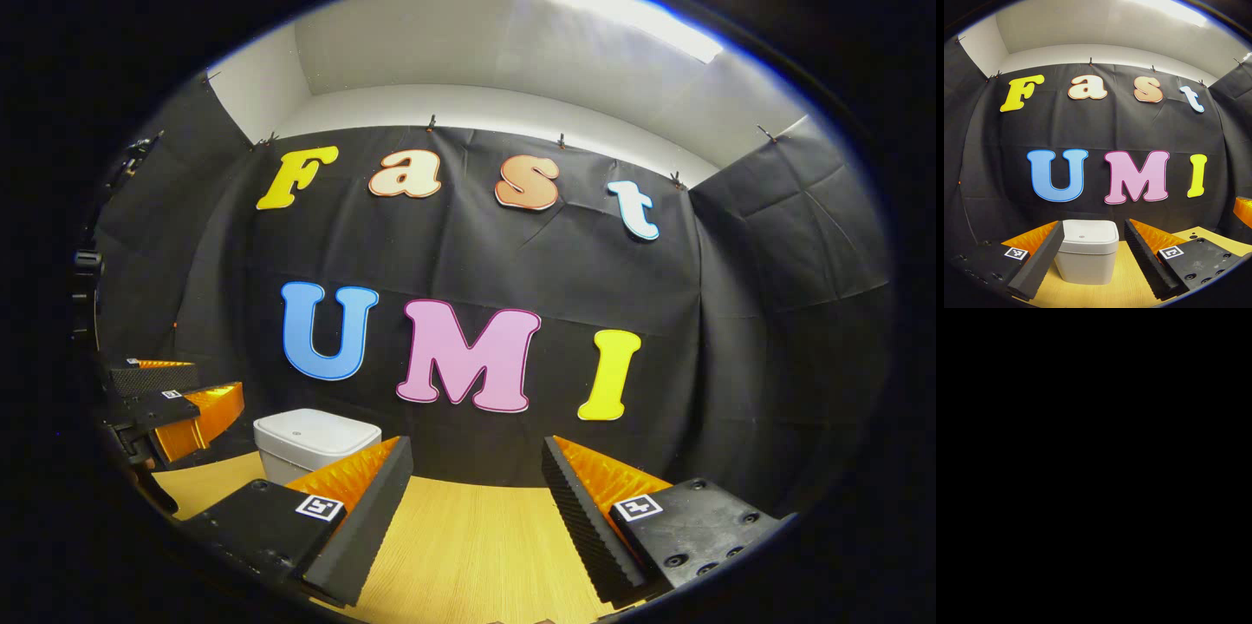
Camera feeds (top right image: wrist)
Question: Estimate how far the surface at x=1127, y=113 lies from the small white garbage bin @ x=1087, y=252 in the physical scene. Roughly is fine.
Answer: 74 centimeters

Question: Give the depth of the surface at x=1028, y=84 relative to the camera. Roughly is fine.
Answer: 75 centimeters

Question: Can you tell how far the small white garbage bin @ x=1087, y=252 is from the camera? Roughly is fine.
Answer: 28 centimeters

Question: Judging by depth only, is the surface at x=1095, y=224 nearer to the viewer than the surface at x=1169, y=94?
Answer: Yep

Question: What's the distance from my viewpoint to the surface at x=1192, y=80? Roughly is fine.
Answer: 76 centimeters

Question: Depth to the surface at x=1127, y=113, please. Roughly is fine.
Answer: 73 centimeters

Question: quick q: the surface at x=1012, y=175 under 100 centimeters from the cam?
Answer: Yep

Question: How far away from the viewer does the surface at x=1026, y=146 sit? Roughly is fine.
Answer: 70 centimeters

